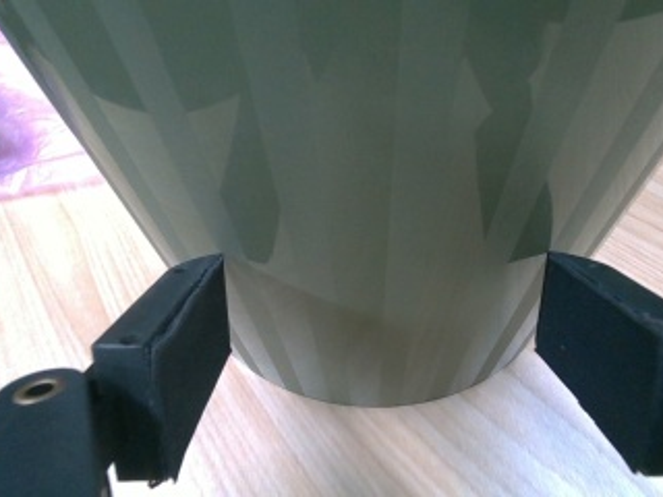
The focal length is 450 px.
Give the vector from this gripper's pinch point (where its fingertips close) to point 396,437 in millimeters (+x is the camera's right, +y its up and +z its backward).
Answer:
(10, -57, -38)

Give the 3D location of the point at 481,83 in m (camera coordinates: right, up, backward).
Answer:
(0.023, 0.025, -0.067)

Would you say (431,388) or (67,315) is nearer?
(431,388)

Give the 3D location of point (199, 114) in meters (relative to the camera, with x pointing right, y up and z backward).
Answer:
(-0.023, 0.023, -0.079)

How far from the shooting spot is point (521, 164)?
80mm

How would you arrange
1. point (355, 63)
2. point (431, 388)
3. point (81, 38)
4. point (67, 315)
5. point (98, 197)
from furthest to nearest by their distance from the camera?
point (98, 197) > point (67, 315) > point (431, 388) > point (81, 38) > point (355, 63)

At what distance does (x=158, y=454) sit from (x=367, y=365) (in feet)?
0.220

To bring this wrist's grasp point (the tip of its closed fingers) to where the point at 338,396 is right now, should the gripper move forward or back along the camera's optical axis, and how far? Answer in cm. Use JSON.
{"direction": "forward", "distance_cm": 4.1}

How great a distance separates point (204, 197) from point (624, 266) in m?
0.181

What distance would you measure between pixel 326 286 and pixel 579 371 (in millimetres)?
50

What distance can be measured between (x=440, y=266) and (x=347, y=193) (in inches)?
0.97

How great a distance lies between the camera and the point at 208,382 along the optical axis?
3.36 inches

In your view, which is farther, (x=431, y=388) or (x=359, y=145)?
(x=431, y=388)

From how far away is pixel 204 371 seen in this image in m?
0.083

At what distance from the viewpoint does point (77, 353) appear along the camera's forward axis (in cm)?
18.1

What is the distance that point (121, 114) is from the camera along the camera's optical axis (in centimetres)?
8.6

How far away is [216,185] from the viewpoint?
9.2 cm

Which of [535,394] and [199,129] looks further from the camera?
[535,394]

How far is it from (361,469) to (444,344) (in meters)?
0.061

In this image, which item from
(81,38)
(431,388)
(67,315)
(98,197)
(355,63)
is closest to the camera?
(355,63)

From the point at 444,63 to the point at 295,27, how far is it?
0.72 inches

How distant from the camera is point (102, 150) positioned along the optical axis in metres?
0.102

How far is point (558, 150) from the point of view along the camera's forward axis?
8.0cm

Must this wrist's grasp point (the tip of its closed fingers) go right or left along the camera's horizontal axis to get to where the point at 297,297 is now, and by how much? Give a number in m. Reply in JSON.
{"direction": "left", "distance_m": 0.019}

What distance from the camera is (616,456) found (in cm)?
14.1

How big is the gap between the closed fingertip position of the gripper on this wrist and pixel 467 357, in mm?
37

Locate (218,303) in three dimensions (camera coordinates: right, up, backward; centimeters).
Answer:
(-2.2, -1.1, -9.0)
